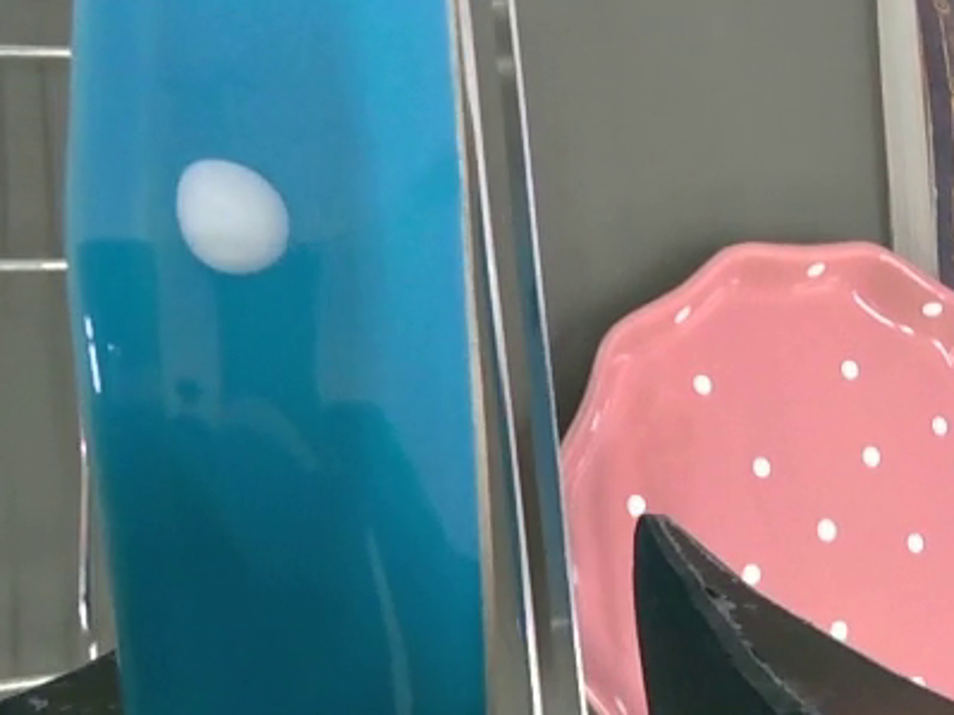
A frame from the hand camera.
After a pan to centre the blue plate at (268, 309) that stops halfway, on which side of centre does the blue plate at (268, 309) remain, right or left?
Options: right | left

left

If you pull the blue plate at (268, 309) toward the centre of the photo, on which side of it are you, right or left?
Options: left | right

right

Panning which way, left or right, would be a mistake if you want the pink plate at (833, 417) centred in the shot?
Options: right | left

left

